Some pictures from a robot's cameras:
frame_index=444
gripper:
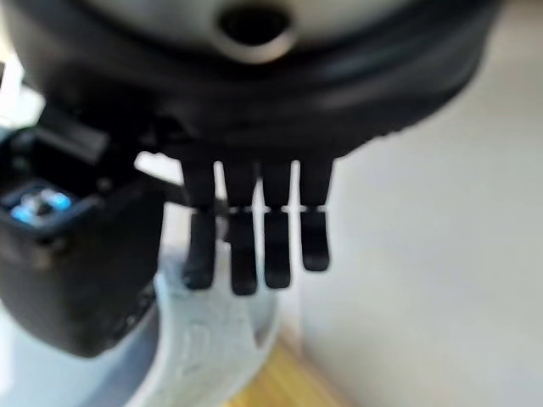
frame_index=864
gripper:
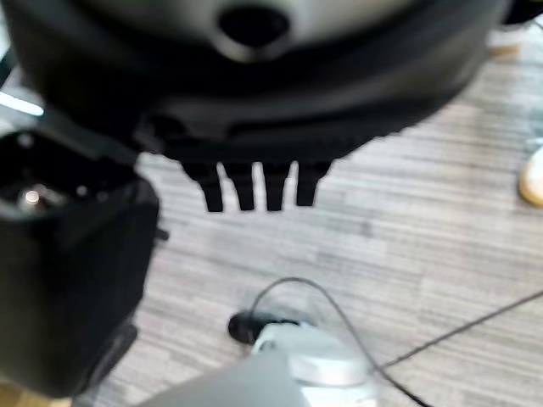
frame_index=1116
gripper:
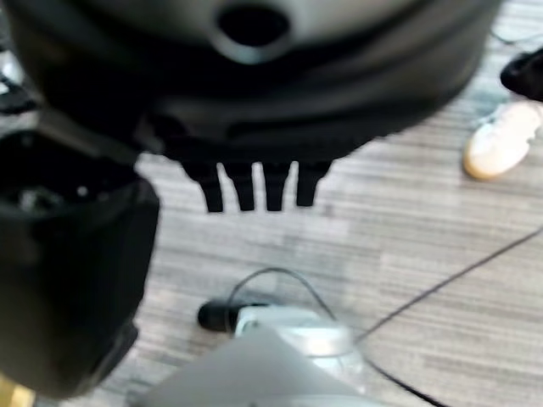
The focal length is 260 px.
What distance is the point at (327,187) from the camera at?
~584 mm
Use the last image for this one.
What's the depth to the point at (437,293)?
~500 mm
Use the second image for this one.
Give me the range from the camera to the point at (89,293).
~80 mm
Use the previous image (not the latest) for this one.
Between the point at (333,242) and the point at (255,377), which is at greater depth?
the point at (333,242)
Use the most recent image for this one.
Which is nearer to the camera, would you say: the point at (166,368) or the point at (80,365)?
the point at (80,365)
